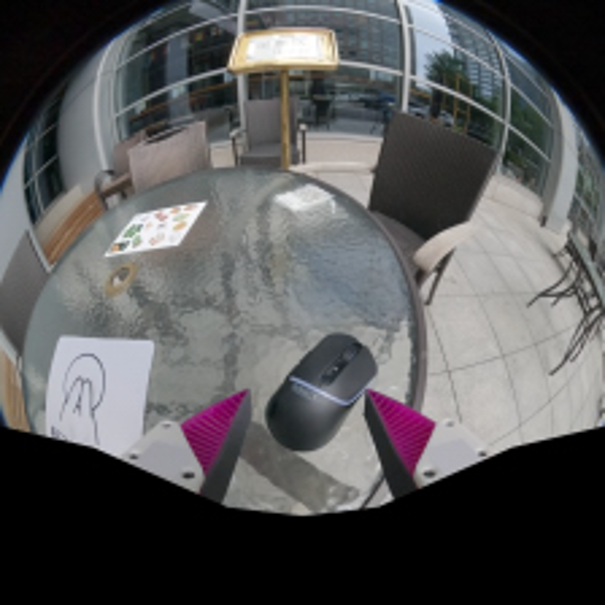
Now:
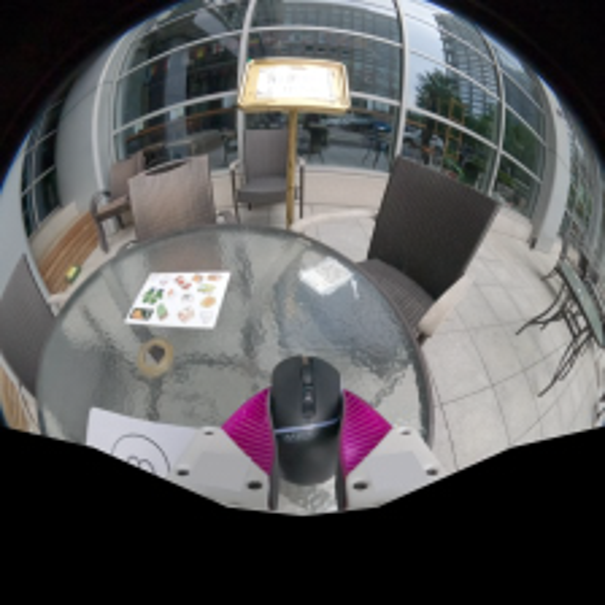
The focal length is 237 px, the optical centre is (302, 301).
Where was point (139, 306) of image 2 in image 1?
[118, 241]
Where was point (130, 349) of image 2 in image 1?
[103, 277]
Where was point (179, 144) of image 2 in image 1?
[182, 120]
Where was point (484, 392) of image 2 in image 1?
[495, 363]
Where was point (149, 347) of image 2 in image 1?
[118, 270]
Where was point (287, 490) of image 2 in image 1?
hidden
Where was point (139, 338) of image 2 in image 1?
[111, 267]
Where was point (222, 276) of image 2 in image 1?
[198, 206]
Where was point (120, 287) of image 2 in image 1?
[106, 232]
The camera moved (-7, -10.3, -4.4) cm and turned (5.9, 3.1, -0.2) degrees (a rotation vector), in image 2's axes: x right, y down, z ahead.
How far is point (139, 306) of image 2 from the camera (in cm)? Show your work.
In image 1: (118, 241)
Lens distortion: too large to triangulate
Depth ≈ 41.6 cm
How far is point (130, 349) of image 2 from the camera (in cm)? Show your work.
In image 1: (103, 277)
Lens distortion: too large to triangulate
Depth ≈ 34.1 cm
